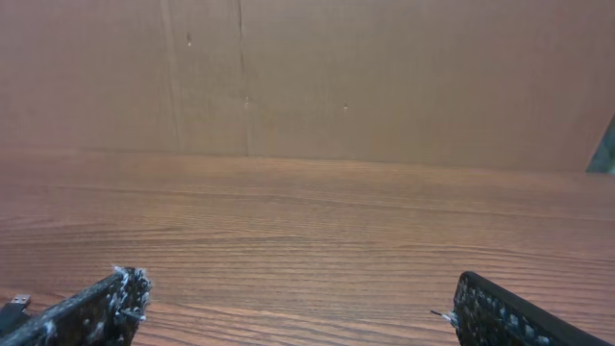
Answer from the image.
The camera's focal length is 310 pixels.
* **d(point column 81, row 276, point column 287, row 271) (cm):** 23
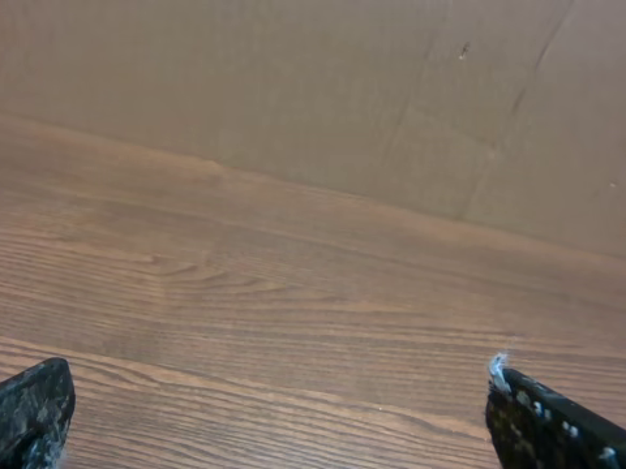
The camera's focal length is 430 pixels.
* **d(point column 170, row 375, point column 214, row 185) (cm):** 30
